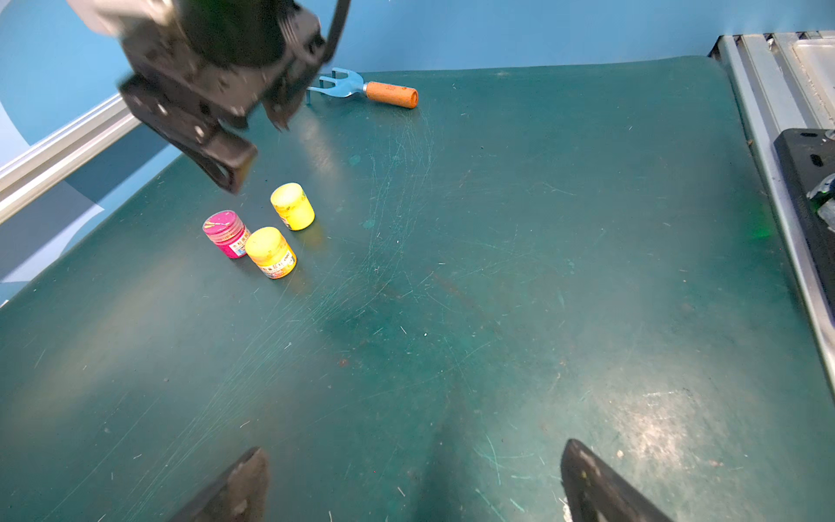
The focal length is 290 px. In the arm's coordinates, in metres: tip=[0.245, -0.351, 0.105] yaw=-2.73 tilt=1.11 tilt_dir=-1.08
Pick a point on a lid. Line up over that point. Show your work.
Lid: at (288, 192)
Where the gripper would land: (438, 479)
Gap right in the image ≈ -0.130 m
Gap up in the image ≈ 0.223 m
Image right, in the arm's axes = (cos(yaw), sin(yaw)) = (cos(-2.73), sin(-2.73)) = (-0.916, -0.400)
Image up, in the arm's axes = (-sin(yaw), cos(yaw)) = (0.400, -0.916)
Move = gap right · image right + gap up · image up = -0.130 · (-0.916, -0.400) + 0.223 · (0.400, -0.916) = (0.208, -0.152) m
New position = tip + move = (0.245, -0.351) + (0.208, -0.152) = (0.453, -0.503) m
Distance to move = √(0.208² + (-0.152)²) = 0.258 m
Lined up before the move (within 0.02 m)? 0.258 ≥ 0.02, so no
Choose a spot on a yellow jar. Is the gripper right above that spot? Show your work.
Yellow jar: at (271, 252)
Where the gripper would land: (438, 479)
Gap right in the image ≈ -0.133 m
Gap up in the image ≈ 0.156 m
Image right, in the arm's axes = (cos(yaw), sin(yaw)) = (cos(-2.73), sin(-2.73)) = (-0.916, -0.400)
Image up, in the arm's axes = (-sin(yaw), cos(yaw)) = (0.400, -0.916)
Move = gap right · image right + gap up · image up = -0.133 · (-0.916, -0.400) + 0.156 · (0.400, -0.916) = (0.184, -0.090) m
New position = tip + move = (0.245, -0.351) + (0.184, -0.090) = (0.429, -0.441) m
Distance to move = √(0.184² + (-0.090)²) = 0.205 m
Lined up (within 0.02 m)? 0.205 ≥ 0.02, so no
